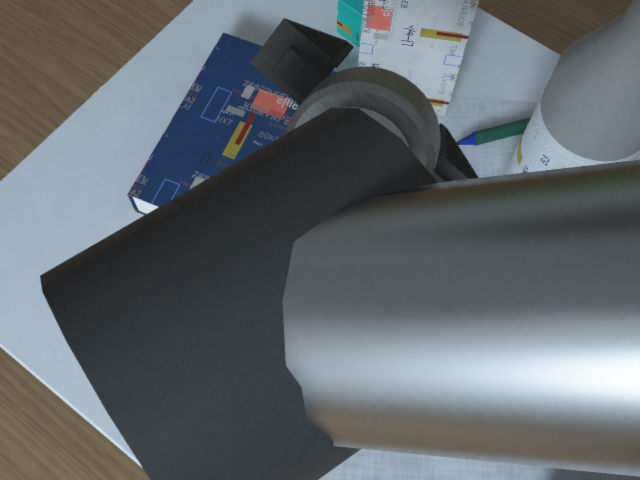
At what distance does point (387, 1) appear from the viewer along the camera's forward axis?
0.569 m

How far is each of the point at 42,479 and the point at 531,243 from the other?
4.195 ft

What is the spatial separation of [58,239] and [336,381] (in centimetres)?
52.1

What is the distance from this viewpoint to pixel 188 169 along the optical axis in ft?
2.064

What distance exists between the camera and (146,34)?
1628 millimetres

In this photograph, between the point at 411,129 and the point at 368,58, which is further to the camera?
the point at 368,58

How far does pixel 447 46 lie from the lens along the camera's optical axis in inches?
23.79

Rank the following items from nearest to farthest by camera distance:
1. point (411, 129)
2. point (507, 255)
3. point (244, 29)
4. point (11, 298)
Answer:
point (507, 255) → point (411, 129) → point (11, 298) → point (244, 29)

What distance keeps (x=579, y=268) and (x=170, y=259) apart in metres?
0.092

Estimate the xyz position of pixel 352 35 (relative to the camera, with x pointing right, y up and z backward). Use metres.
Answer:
(0.030, 0.191, -0.714)

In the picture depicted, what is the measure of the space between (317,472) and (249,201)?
7.1 centimetres

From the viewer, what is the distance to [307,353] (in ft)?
0.558

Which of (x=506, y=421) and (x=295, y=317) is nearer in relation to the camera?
(x=506, y=421)

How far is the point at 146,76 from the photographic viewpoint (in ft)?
2.317

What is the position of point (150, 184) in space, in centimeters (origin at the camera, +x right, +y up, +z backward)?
(-13.8, 4.5, -62.3)

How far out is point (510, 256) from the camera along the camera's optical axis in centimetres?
14.8

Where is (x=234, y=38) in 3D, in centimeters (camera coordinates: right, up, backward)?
(-7.7, 18.1, -68.4)

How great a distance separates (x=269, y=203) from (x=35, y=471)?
1.234m

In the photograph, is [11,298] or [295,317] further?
[11,298]

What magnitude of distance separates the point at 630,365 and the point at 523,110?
595 mm

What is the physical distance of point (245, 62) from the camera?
2.209 ft

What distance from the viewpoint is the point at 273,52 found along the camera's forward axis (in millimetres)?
346

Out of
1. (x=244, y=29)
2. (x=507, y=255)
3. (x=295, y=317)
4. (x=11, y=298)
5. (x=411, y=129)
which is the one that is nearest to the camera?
(x=507, y=255)
